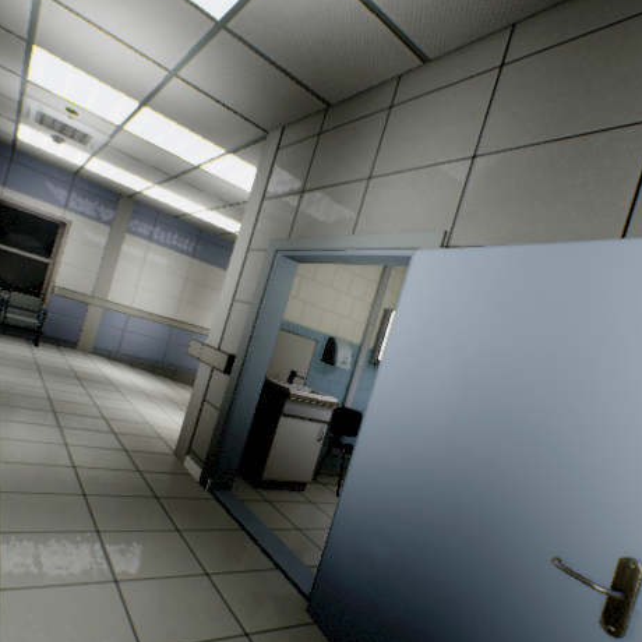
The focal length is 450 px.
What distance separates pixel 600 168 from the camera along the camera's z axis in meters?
1.89

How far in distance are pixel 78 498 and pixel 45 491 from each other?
210 mm

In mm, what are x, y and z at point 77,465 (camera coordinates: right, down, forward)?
(-1903, 1138, 3359)

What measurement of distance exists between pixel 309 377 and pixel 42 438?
258 cm

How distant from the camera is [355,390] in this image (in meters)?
5.25

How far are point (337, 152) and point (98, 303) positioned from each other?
24.4 ft

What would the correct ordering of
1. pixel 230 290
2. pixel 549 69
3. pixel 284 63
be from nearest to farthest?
pixel 549 69 < pixel 284 63 < pixel 230 290

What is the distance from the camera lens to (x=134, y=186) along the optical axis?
8.23m

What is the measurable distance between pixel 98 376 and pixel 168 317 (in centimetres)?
317

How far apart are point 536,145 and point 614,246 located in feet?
2.62

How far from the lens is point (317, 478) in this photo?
4.96 m

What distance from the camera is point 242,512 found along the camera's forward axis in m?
3.32

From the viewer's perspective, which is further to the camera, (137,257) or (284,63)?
(137,257)

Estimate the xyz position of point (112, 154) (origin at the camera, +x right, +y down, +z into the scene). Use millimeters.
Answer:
(-3066, -2408, 6710)

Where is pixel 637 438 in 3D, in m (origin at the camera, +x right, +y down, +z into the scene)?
(0.95, 0.36, 1.33)

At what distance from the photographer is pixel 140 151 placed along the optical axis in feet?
20.4

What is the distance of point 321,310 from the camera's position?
16.1ft

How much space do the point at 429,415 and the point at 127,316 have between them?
29.2 ft

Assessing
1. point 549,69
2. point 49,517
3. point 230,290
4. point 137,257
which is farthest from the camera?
point 137,257

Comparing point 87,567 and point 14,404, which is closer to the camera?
point 87,567

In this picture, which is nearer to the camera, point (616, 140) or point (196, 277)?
point (616, 140)

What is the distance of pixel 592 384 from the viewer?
149 centimetres

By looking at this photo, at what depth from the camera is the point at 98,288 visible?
9.17 metres
